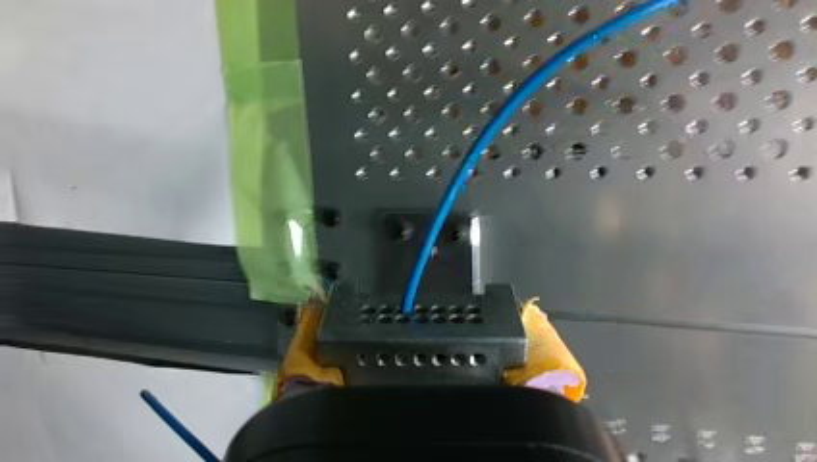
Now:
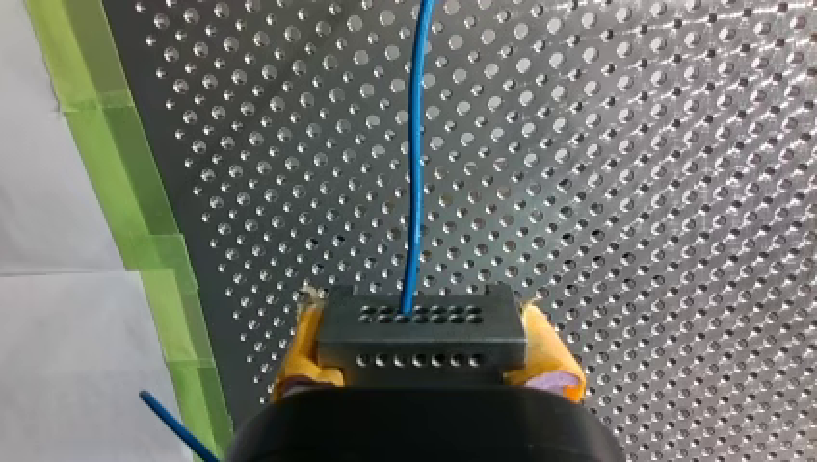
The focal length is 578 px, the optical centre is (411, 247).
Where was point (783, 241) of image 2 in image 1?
out of view
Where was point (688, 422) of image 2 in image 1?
out of view
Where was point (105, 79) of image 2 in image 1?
out of view
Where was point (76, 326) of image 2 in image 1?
out of view
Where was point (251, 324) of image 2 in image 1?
out of view
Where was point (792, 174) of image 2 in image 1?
out of view
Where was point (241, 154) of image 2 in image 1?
out of view
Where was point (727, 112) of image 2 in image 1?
out of view
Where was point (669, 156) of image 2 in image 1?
out of view
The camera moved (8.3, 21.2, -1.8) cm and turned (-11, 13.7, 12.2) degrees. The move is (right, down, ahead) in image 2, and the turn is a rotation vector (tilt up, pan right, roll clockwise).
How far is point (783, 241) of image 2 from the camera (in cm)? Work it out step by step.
Match in image 1: out of view, so can't triangulate
Estimated depth ≈ 39.7 cm
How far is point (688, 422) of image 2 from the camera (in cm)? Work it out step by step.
Match in image 1: out of view, so can't triangulate
Estimated depth ≈ 45.9 cm
